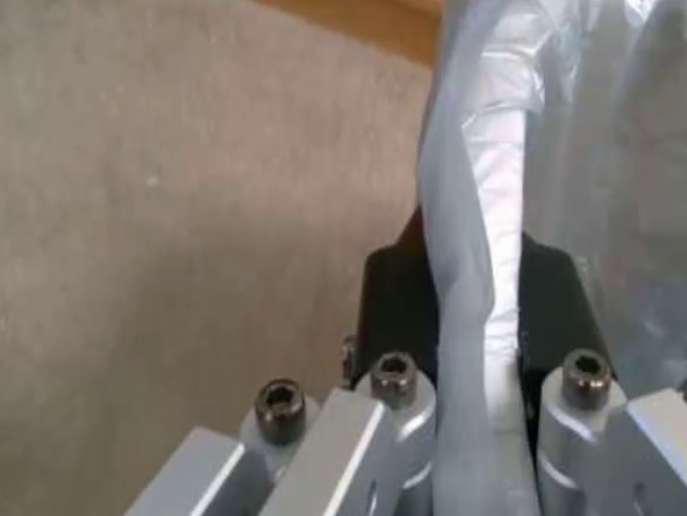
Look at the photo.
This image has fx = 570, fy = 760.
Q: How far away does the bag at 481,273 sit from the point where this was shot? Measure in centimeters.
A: 10.7 centimeters
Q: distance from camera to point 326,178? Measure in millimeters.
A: 448 millimeters
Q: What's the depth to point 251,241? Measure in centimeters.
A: 41.5 centimeters
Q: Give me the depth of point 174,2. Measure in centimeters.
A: 46.8 centimeters
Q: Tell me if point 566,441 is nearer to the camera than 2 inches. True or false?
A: false
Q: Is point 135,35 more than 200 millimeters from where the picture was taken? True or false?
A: true
